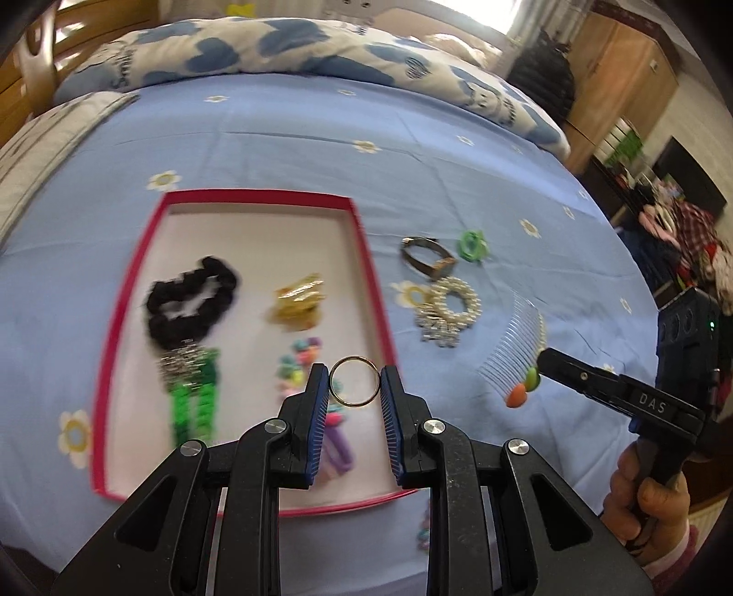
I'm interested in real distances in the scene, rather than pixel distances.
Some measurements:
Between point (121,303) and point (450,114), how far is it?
Around 91 cm, point to point.
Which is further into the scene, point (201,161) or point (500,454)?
I'd go with point (201,161).
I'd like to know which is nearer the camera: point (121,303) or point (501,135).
Point (121,303) sits closer.
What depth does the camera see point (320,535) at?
Looks like 14 cm.
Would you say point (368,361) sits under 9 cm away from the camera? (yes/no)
no
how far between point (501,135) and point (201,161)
The distance is about 92 cm.
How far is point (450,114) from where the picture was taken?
Somewhere near 68 cm.
